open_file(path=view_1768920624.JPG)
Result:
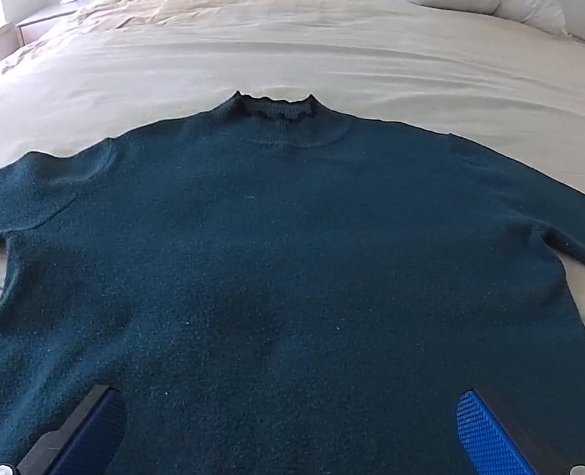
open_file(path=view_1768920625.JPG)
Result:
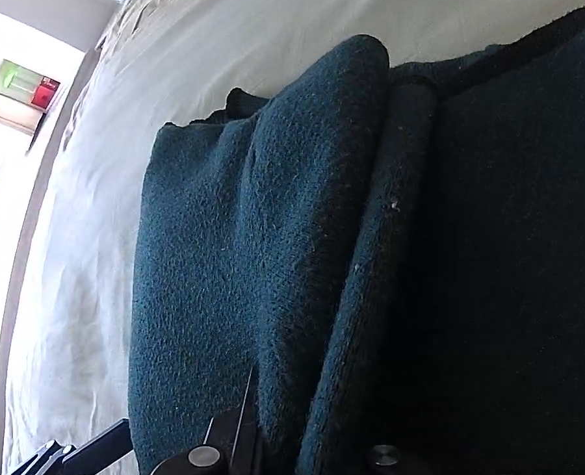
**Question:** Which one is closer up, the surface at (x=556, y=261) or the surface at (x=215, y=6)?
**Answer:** the surface at (x=556, y=261)

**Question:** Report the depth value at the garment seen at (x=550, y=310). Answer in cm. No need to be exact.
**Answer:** 11 cm

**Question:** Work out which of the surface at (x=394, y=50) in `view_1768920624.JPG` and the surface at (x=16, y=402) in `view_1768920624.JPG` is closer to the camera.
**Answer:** the surface at (x=16, y=402) in `view_1768920624.JPG`

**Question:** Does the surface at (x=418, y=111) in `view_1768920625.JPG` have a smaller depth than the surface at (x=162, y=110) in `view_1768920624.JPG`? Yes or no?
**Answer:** yes

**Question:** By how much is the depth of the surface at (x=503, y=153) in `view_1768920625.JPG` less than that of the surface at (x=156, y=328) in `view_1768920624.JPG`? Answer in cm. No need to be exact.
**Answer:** 10 cm

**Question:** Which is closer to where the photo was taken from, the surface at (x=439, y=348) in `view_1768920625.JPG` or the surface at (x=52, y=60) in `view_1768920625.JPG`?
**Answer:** the surface at (x=439, y=348) in `view_1768920625.JPG`

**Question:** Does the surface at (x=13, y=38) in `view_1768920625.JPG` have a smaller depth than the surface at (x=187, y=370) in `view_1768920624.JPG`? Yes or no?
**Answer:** no

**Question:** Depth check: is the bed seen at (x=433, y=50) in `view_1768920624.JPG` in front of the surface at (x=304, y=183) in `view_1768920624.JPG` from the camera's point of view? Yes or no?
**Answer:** no

